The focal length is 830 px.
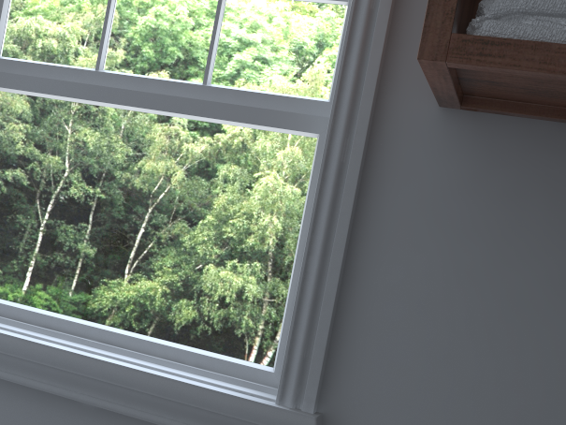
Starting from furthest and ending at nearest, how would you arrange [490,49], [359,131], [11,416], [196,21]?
1. [196,21]
2. [11,416]
3. [359,131]
4. [490,49]

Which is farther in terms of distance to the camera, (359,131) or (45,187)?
(45,187)

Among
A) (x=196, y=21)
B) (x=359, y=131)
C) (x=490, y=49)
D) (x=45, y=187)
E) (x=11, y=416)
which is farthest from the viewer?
(x=196, y=21)

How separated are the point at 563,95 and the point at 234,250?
12665mm

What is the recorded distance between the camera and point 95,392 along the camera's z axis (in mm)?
1603

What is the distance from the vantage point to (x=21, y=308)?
1.73 m

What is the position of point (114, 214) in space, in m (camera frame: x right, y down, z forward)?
(-2.83, 0.04, 13.80)

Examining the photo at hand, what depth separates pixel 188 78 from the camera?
47.3ft

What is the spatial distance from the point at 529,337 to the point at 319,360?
357mm

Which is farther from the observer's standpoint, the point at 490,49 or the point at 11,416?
the point at 11,416

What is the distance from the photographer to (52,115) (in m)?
13.9

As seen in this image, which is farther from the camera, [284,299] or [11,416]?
[284,299]

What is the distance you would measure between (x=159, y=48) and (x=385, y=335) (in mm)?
13518

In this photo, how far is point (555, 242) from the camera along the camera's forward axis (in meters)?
1.43

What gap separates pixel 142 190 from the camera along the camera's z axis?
13.9 m

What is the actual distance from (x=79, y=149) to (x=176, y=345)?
12.7m

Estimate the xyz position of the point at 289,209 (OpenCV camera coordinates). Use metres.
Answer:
(0.10, -0.05, 14.02)

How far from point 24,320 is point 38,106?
1281cm

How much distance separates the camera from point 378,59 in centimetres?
150

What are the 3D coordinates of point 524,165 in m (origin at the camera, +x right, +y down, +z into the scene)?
(0.41, -0.08, 1.45)

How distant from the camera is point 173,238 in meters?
13.8

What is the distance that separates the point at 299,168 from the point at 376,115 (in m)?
12.6

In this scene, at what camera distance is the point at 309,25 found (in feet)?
48.1
